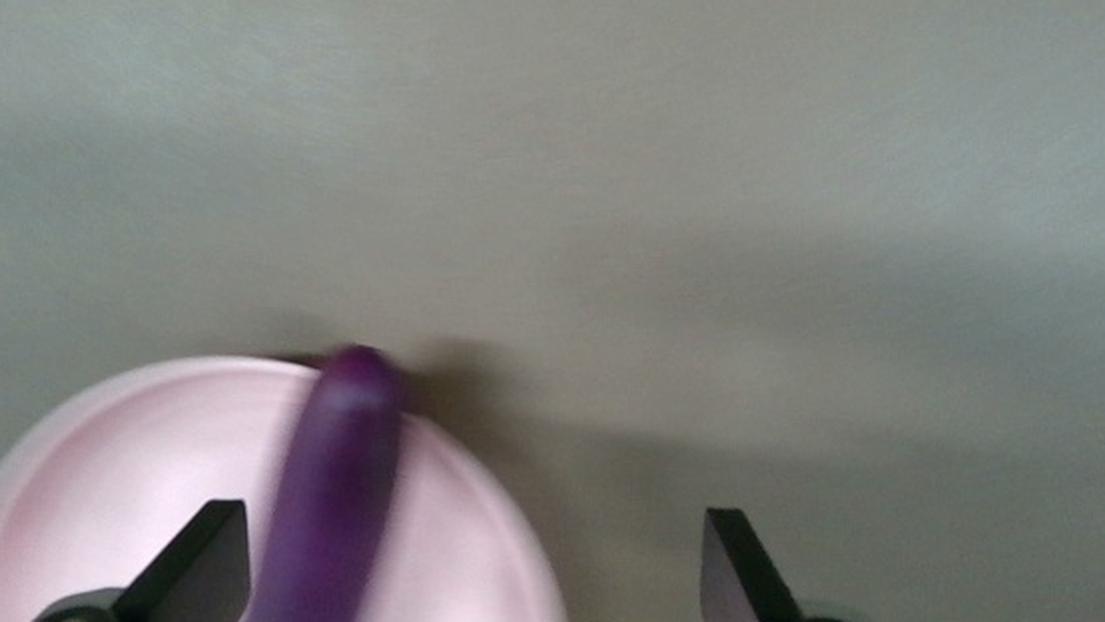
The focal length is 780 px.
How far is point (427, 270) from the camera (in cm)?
25.8
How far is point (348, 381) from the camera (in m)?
0.20
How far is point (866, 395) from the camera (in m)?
0.25
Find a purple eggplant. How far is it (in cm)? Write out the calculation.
Position in the image: (334, 491)
Opposite edges: (271, 532), (373, 557)
Apparent span = √((373 - 271)² + (557 - 532)²) = 105 px
True span ≈ 2.9 cm
Depth = focal length × true span / apparent span = 780 × 2.9 / 105 = 21.5 cm
